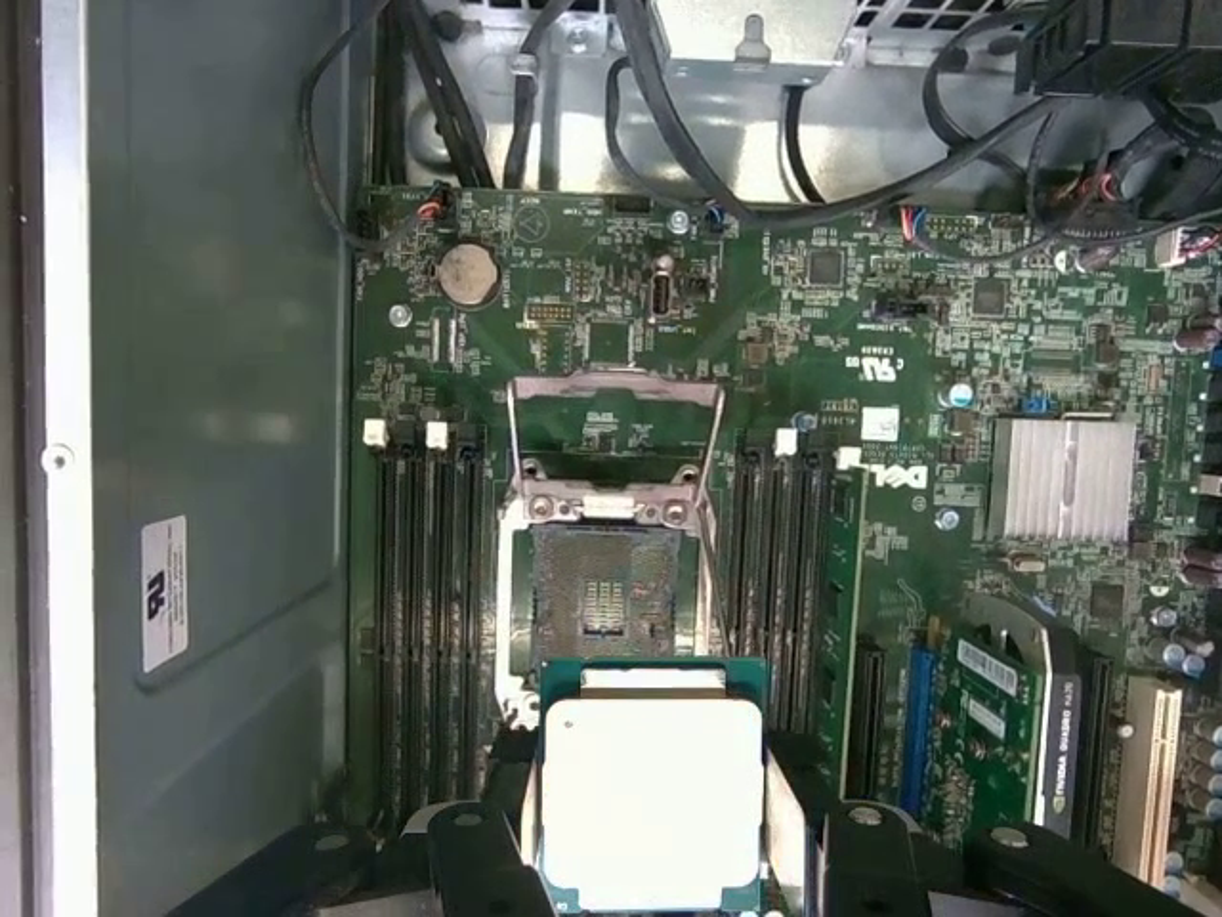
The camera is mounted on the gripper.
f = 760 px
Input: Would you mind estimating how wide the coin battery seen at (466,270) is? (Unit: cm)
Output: about 2.1 cm
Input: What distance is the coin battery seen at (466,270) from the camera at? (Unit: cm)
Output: about 25.6 cm
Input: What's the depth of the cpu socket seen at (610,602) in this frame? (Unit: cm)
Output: about 26.7 cm
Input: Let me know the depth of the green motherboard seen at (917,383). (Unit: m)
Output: about 0.267 m
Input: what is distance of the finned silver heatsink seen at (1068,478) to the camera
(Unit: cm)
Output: about 25.9 cm
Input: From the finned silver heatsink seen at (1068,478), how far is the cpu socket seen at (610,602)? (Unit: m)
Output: about 0.165 m
